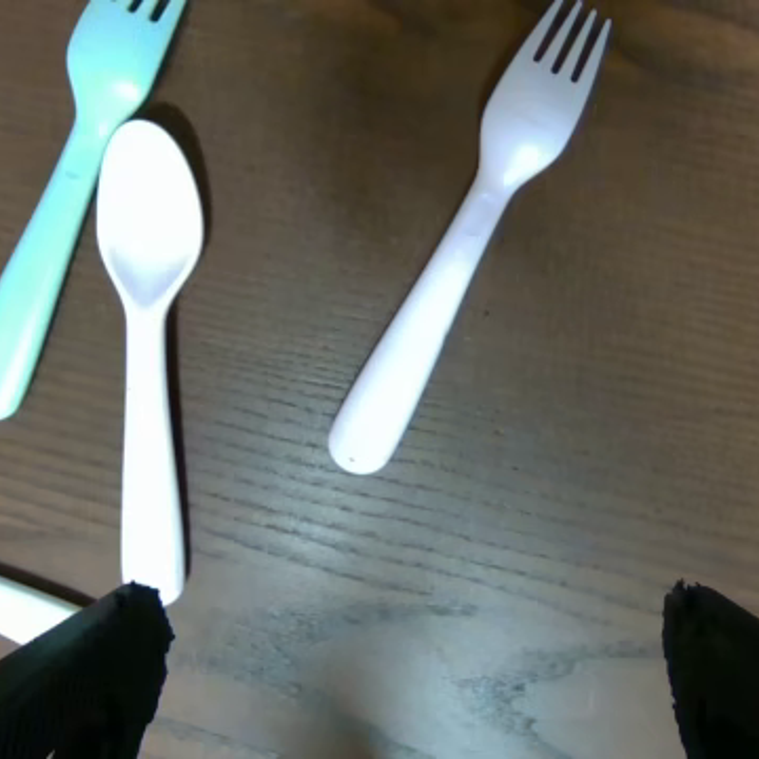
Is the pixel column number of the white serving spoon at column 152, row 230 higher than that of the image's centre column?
No
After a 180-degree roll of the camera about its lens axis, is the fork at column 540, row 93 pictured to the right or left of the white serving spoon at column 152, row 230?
Left
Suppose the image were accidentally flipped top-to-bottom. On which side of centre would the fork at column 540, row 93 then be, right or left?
Right
